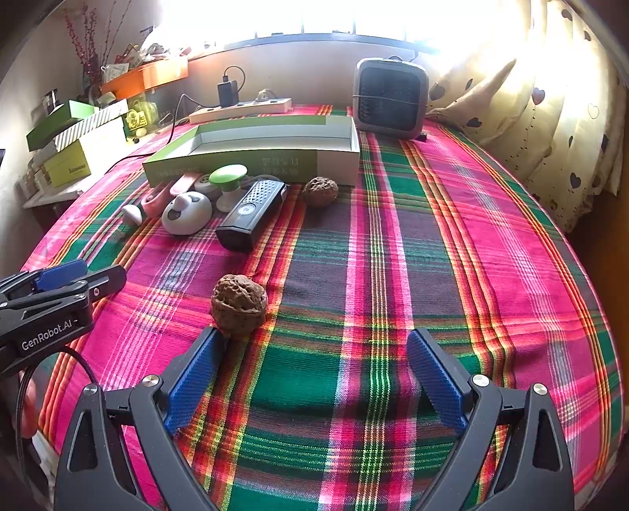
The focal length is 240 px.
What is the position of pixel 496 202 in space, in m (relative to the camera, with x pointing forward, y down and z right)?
(0.218, -0.073, 0.216)

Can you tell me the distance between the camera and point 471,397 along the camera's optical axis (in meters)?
0.056

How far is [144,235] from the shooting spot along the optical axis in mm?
178

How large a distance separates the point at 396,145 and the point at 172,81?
64.5 cm

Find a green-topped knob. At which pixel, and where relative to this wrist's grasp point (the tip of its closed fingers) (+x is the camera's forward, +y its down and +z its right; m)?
(228,183), offset (0.045, -0.100, -0.067)

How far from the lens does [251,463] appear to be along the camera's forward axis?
74 millimetres

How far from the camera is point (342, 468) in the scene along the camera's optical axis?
0.073 meters

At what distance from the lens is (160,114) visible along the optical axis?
0.499 m

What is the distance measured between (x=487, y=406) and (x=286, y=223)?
0.170 metres

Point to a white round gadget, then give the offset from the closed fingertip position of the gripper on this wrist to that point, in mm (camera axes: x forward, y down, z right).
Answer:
[187,214], offset (40, -75, -99)

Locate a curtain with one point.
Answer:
(550, 118)

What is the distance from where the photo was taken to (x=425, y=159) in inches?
10.99

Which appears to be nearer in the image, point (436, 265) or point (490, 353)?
point (490, 353)

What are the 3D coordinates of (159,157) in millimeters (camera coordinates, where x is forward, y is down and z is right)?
(236, -132, -191)

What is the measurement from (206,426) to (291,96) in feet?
2.385

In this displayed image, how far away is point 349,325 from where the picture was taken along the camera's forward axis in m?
0.123

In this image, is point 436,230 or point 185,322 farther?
point 436,230

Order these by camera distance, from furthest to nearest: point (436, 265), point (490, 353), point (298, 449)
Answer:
1. point (436, 265)
2. point (490, 353)
3. point (298, 449)

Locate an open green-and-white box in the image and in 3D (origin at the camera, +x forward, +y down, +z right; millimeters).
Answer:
(252,163), at (207, -93, -56)

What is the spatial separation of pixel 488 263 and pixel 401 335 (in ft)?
0.338

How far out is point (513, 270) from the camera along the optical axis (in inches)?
5.76

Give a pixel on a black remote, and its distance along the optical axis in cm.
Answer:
(252, 214), 15.3 cm
